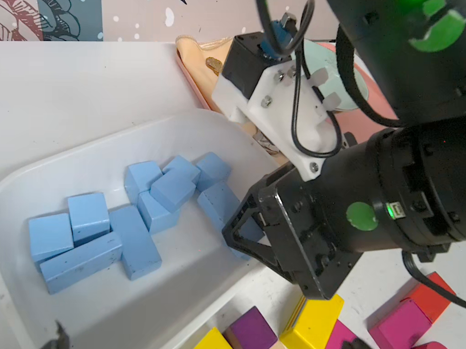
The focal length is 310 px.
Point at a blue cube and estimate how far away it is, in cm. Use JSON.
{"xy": [87, 208], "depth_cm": 26.5}
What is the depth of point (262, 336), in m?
0.240
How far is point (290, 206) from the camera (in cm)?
17.1
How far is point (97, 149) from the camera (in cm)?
27.4
